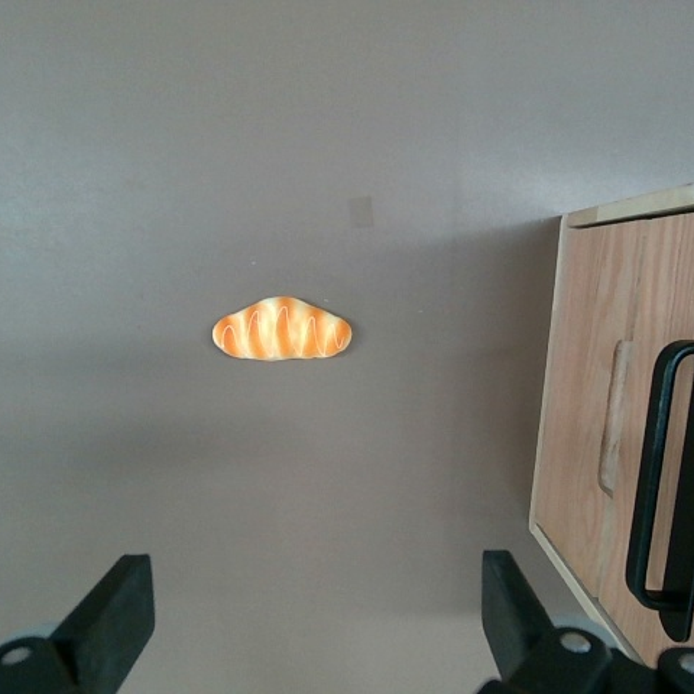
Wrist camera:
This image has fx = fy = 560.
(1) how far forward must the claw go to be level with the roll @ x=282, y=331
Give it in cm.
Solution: 38.7 centimetres
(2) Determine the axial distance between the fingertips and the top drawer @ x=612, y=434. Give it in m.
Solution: 0.270 metres
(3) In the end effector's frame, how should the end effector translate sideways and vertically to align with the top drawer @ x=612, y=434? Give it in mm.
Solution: Right: 216 millimetres; down: 56 millimetres
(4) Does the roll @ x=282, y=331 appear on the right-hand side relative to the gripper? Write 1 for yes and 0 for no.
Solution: 0
